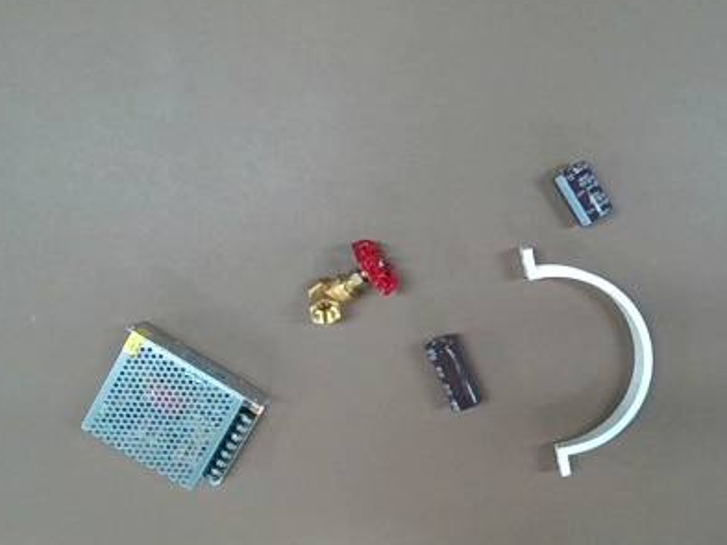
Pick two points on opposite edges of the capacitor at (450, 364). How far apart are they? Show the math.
Real size ≈ 6.7 cm
Edges: (438, 336), (469, 407)
Size in pixels = √((469 − 438)² + (407 − 336)²) = 77 px
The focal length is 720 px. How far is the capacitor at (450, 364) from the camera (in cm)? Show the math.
Distance = focal length × real size ÷ size in pixels = 720 × 6.7 ÷ 77 = 62.6 cm
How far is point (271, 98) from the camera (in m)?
0.594
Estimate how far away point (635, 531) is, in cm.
64.6
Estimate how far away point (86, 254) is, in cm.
62.1
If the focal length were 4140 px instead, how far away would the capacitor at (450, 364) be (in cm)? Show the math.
Distance = focal length × real size ÷ size in pixels = 4140 × 6.7 ÷ 77 = 360.2 cm
